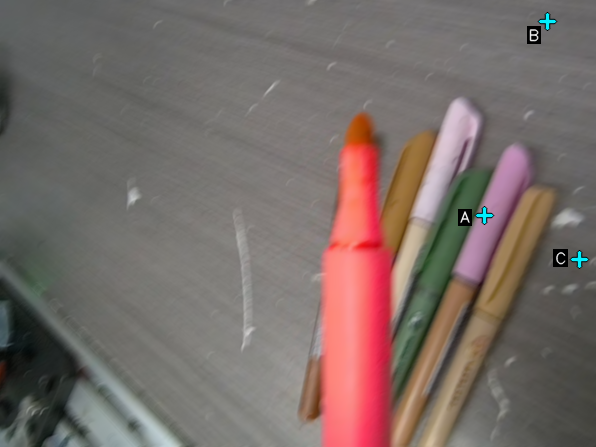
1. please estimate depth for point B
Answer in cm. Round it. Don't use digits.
eighteen centimetres
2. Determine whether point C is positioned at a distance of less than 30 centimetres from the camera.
yes
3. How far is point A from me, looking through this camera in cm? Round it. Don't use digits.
sixteen centimetres
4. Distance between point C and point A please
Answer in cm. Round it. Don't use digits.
four centimetres
